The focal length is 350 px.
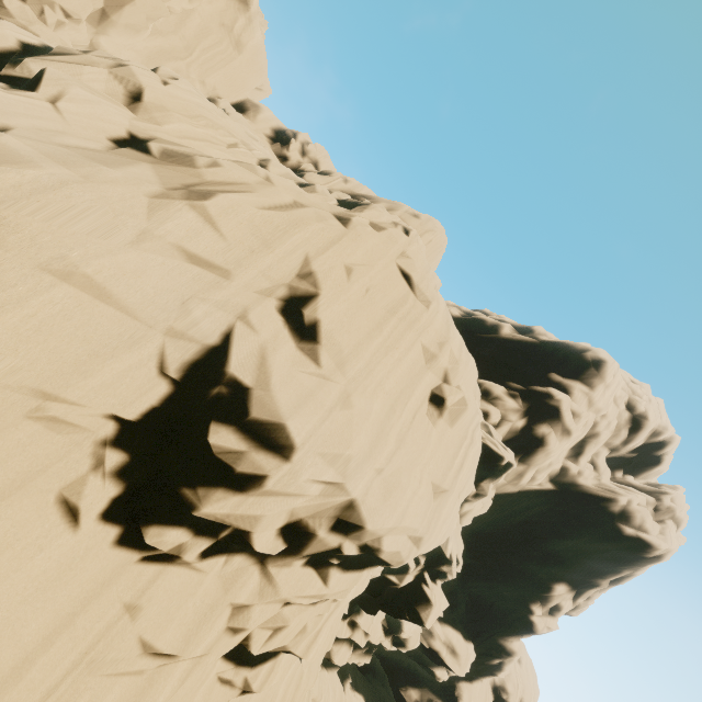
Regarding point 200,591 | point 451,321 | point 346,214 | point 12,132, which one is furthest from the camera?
point 451,321

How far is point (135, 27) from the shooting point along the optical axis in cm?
2212

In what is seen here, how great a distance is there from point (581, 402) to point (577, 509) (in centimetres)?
938

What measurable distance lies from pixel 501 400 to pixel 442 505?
15.1 m

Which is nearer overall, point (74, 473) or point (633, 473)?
point (74, 473)

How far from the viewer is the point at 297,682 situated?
15.2 metres

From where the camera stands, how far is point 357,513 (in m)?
8.62

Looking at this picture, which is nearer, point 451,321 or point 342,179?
point 451,321

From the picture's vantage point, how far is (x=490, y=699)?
3644 centimetres

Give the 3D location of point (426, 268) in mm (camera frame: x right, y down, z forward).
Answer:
(2967, -3270, 13859)

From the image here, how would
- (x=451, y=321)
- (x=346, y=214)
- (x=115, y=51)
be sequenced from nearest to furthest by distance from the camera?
(x=346, y=214), (x=451, y=321), (x=115, y=51)

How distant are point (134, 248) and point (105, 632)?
7335 mm

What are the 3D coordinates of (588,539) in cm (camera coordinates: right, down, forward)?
(1957, 1550, 2892)

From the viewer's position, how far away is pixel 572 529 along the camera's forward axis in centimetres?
2889

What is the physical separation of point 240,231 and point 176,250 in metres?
1.40

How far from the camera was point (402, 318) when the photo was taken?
444 inches

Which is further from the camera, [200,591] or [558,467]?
[558,467]

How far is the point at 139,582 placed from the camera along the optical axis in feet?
23.8

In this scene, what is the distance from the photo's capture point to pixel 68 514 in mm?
6613

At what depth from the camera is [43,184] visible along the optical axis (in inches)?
218

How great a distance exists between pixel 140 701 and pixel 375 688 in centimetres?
4293

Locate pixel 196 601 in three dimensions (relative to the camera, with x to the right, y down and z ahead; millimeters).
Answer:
(-3420, 5562, 7789)

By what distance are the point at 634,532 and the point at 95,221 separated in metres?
38.0
